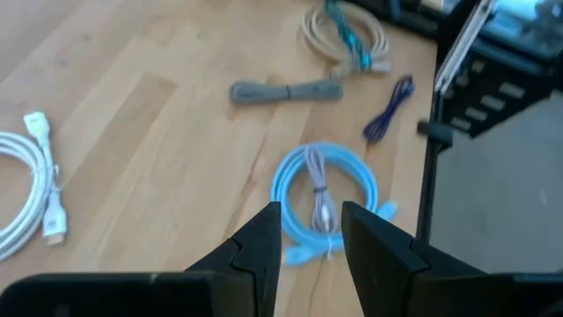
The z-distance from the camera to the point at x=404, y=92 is 0.46 m.
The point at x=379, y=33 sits 0.50 m from the camera.
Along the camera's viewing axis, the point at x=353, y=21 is 0.51 m out.
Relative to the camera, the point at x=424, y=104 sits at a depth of 0.47 m.
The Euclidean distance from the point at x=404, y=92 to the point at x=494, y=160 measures 1.52 m.
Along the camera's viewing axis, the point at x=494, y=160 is 1.60 m out.
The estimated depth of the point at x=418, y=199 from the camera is 0.40 m.
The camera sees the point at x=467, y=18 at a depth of 0.47 m.
